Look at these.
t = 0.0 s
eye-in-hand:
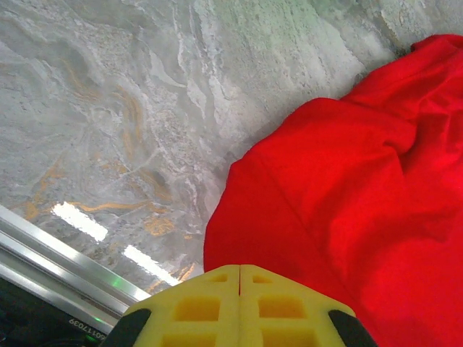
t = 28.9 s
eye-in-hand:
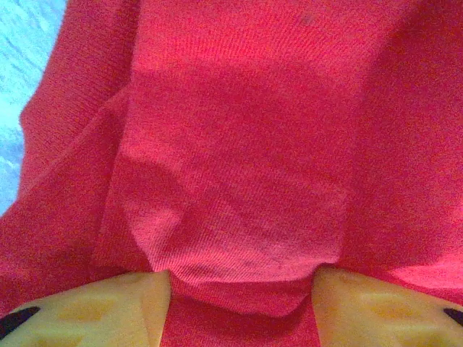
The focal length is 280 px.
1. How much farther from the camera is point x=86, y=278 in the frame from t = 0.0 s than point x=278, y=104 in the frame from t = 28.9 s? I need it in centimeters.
16 centimetres
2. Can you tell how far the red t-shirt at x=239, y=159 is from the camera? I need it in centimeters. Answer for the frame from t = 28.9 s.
7 centimetres
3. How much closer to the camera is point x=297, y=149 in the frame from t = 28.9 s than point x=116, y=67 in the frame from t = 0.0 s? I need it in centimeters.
15 centimetres
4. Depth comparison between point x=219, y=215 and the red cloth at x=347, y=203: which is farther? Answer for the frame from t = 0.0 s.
The red cloth at x=347, y=203
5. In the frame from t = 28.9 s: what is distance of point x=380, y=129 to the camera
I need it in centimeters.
7 centimetres
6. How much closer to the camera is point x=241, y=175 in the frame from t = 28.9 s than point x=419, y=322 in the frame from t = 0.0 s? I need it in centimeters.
21 centimetres
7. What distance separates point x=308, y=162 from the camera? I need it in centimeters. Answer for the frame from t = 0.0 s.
24 centimetres
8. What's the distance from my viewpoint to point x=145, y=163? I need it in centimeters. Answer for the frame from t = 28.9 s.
7 centimetres
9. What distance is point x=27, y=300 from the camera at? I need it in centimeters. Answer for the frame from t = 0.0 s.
22 centimetres
